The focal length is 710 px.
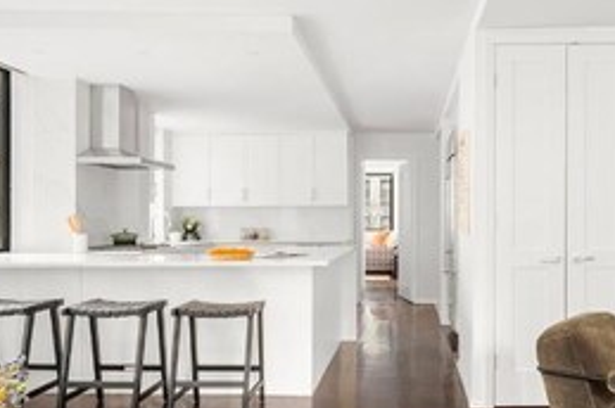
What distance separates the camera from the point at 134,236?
740cm

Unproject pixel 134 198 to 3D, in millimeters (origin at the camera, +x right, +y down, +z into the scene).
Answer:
(-1772, -37, 8149)

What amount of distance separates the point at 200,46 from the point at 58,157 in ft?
6.93

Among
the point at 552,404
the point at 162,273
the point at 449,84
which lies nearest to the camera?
the point at 552,404

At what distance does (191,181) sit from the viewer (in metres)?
10.0

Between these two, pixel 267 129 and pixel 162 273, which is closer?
pixel 162 273

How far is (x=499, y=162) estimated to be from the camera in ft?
15.1

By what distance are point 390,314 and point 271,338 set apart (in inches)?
174

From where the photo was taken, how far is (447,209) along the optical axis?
855cm

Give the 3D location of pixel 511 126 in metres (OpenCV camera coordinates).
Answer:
(1.36, -0.51, 4.59)

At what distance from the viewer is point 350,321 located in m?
7.76

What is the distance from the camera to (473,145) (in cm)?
476

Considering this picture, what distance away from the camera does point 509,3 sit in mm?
4143

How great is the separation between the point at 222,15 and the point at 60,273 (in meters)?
2.24

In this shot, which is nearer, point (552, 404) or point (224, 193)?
point (552, 404)

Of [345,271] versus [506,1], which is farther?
[345,271]

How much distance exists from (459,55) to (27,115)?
3.82m

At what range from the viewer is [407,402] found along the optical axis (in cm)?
496

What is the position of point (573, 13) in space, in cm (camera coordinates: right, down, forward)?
(165, -119, 426)

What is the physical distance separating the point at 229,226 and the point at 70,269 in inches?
186

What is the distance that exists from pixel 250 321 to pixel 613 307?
2395 millimetres

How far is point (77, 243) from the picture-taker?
638cm

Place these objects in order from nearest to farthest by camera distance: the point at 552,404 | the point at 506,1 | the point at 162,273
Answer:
the point at 552,404
the point at 506,1
the point at 162,273
